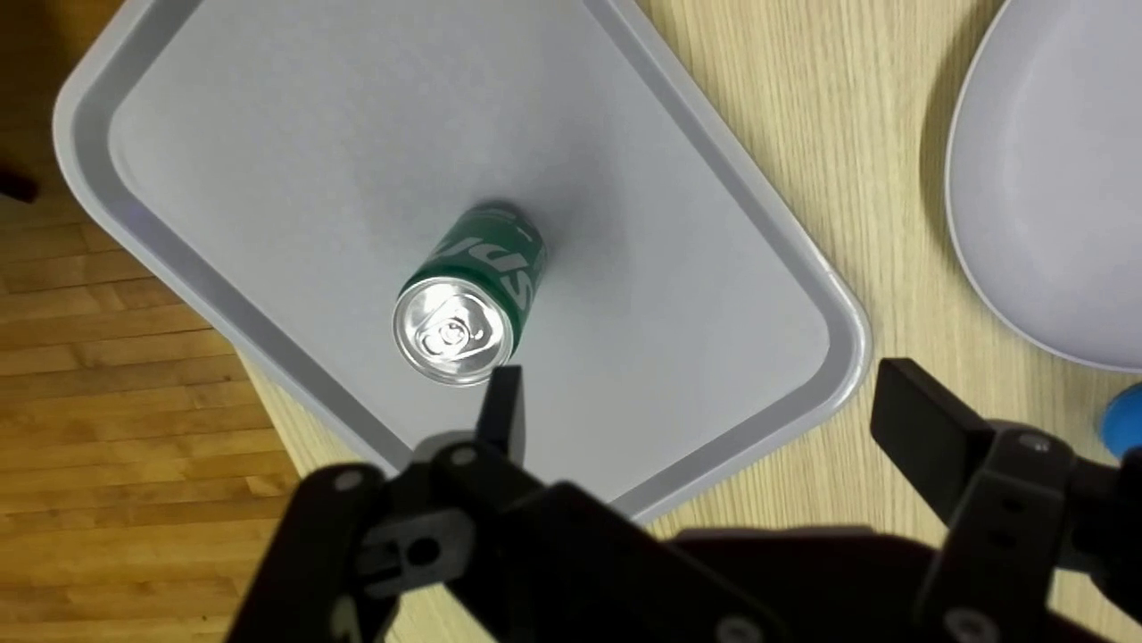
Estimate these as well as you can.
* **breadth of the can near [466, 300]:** 0.053 metres
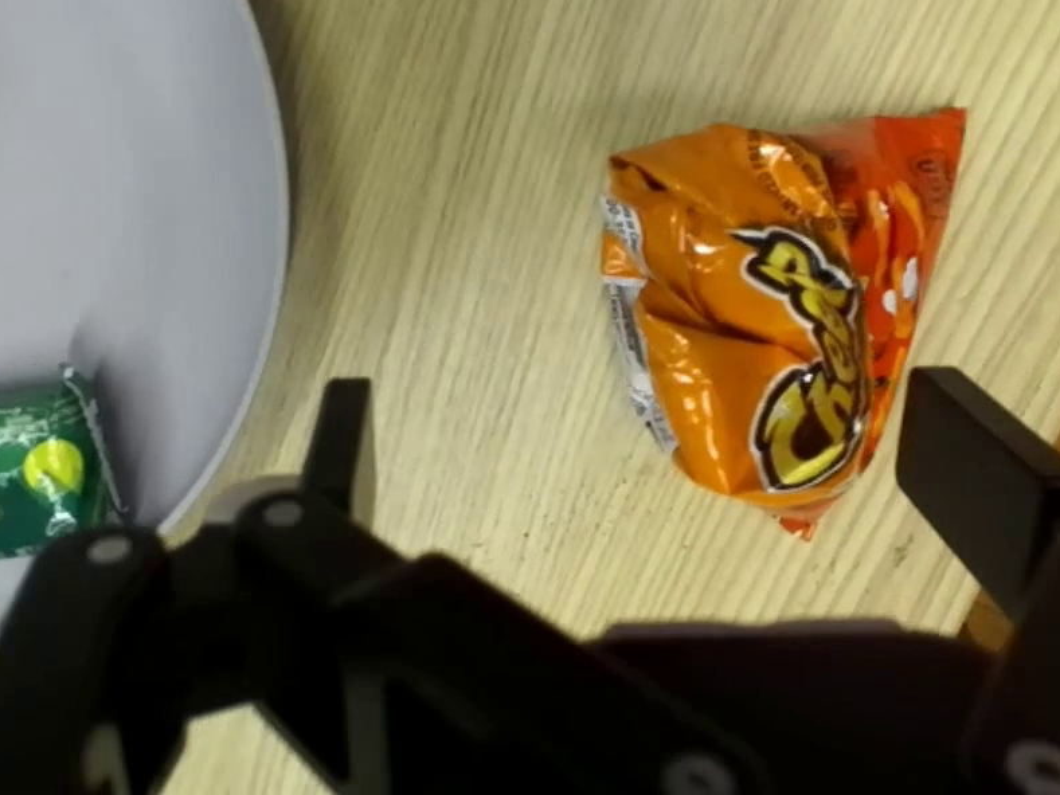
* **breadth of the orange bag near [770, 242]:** 0.076 metres
